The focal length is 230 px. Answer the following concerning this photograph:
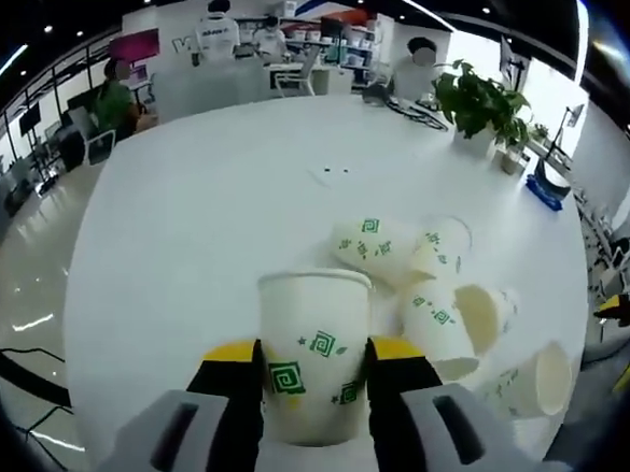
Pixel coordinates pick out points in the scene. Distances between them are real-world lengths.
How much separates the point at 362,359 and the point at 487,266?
0.964 feet

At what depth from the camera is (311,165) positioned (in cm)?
40.6

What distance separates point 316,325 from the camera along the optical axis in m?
0.087

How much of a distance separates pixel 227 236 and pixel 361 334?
228mm

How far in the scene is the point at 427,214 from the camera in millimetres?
334

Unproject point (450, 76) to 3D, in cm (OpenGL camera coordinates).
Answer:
(42.9, 49.5, -48.7)

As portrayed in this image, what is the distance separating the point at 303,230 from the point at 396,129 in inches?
20.67

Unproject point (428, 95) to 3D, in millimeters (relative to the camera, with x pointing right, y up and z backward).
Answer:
(636, 782, -978)

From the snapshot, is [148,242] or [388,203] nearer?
[148,242]

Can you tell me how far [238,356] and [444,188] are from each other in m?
0.450

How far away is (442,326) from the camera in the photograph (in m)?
0.144

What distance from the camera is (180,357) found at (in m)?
0.165

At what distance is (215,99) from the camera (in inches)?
26.18

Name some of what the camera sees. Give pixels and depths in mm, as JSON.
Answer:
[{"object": "white table", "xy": [208, 224], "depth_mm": 286}, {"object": "white paper cup", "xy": [313, 353], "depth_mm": 83}]

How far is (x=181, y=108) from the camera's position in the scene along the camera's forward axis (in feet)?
2.004

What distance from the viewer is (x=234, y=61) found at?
63.1cm

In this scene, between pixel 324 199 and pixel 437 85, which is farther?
pixel 437 85

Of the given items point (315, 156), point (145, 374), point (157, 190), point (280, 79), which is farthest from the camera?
point (280, 79)
